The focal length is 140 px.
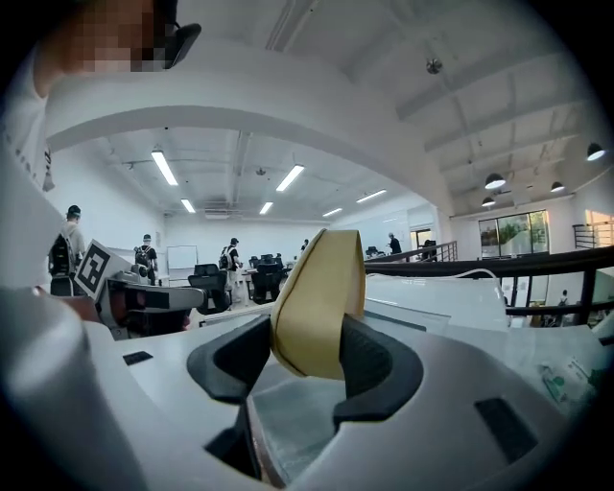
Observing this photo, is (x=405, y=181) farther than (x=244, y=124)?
Yes

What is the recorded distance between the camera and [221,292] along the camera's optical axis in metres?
1.821

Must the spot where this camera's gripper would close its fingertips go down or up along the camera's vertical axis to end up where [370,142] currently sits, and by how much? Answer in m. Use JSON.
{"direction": "up", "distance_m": 1.263}

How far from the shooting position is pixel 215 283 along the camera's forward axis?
171.8cm

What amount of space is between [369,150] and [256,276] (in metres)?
2.247

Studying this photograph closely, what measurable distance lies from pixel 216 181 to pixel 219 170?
670mm

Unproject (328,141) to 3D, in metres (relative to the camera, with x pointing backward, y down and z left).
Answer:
(-1.204, -0.959, -0.218)

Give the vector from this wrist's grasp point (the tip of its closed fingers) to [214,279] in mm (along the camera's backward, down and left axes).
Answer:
(-1608, 439, 1203)

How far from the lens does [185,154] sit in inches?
90.59

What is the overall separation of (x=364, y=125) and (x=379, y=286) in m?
1.951

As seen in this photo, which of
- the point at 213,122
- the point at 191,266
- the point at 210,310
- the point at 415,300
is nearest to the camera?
the point at 415,300

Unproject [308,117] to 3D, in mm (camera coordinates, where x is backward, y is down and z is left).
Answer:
(-1030, -1087, -25)

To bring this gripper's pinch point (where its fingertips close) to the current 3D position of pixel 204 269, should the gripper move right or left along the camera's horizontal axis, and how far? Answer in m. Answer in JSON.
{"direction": "left", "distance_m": 1.332}

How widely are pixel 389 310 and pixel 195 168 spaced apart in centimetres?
447.7

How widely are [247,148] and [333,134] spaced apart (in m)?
2.338

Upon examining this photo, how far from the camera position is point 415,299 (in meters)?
0.268

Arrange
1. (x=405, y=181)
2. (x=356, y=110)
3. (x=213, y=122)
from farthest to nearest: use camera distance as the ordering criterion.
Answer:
1. (x=405, y=181)
2. (x=356, y=110)
3. (x=213, y=122)

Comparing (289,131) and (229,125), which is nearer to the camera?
(229,125)

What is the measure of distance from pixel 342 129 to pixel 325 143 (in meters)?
0.249

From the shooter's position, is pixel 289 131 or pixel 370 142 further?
pixel 370 142

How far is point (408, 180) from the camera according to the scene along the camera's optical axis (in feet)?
6.638

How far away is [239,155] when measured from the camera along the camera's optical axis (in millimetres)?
2831

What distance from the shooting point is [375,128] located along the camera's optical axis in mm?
1570

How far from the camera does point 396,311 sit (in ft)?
0.867

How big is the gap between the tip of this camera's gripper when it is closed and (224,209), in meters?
6.283

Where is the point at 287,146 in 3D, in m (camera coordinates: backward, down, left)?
(-3.018, -2.256, 0.426)

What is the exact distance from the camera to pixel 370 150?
4.716 feet
